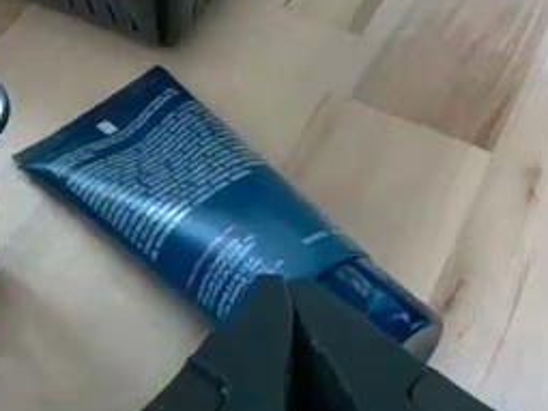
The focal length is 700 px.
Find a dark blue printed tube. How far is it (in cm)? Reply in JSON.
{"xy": [211, 222], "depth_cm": 14.3}
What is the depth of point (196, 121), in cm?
16.9
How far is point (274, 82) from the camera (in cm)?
18.5
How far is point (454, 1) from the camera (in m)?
0.20
